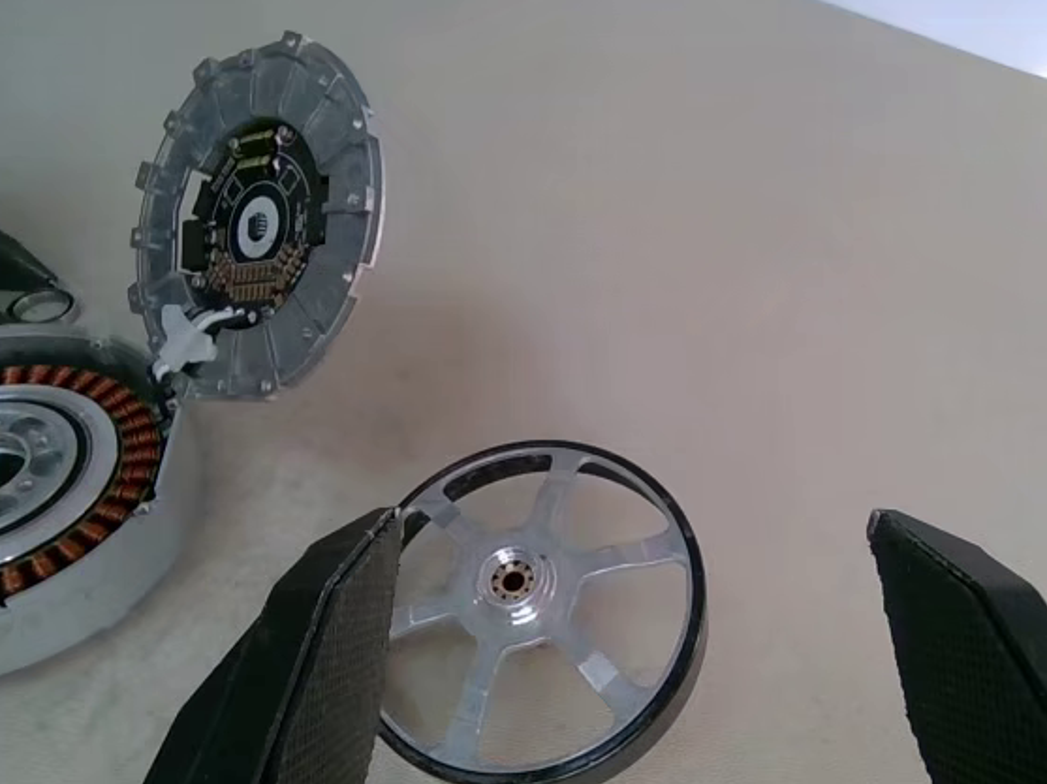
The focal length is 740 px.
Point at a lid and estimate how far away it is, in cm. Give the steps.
Position in the image: (254, 241)
Edge pixels: (246, 395), (268, 46)
Span in pixels = √((268 − 246)² + (395 − 46)²) = 350 px
Real span ≈ 8.8 cm
Distance = focal length × real span / span in pixels = 740 × 8.8 / 350 = 18.6 cm
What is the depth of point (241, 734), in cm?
6.4
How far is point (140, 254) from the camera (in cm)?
20.6
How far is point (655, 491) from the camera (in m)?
0.172
